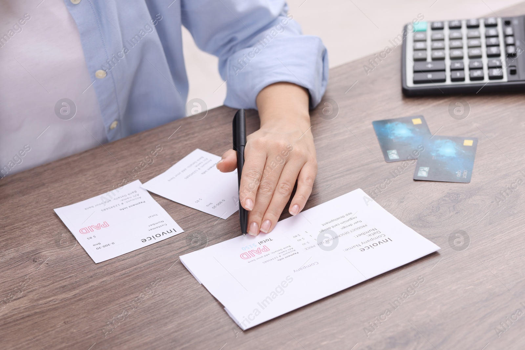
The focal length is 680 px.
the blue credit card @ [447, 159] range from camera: 67.2 cm
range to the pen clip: 67.2 cm
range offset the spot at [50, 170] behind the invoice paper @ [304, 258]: 12.4 cm
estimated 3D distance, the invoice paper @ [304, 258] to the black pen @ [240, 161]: 12.4 cm
